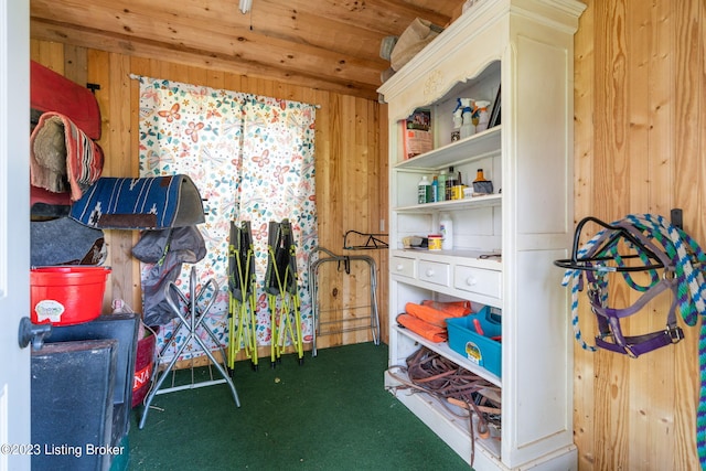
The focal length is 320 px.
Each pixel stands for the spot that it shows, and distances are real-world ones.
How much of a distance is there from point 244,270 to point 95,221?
975 mm

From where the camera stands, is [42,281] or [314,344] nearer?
[42,281]

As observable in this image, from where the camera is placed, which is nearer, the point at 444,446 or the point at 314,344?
the point at 444,446

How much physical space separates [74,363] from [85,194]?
4.17ft

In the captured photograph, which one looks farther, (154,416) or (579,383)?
(154,416)

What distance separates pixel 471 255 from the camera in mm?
1780

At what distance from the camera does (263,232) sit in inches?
109

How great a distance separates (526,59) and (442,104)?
2.91 feet

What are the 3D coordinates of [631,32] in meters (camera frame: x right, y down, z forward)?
(1.11, -0.81, 1.26)

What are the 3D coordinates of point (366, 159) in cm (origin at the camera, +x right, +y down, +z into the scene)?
(14, -77, 320)

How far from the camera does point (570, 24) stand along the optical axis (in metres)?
1.46

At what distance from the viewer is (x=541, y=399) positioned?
144 cm

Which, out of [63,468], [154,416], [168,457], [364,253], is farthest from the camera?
[364,253]

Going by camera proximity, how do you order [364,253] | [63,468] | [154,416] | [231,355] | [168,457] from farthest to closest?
[364,253], [231,355], [154,416], [168,457], [63,468]

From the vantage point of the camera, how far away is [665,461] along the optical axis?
118 centimetres

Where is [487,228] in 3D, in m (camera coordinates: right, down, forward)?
(0.83, -0.04, 1.97)

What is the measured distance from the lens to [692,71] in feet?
3.58

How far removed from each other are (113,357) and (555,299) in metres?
1.90

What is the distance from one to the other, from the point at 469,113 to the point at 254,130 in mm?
1796

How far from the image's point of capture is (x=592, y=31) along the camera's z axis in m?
1.41

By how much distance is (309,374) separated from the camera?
250 cm

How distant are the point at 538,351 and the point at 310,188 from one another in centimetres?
217

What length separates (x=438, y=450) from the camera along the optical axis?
1.66 meters
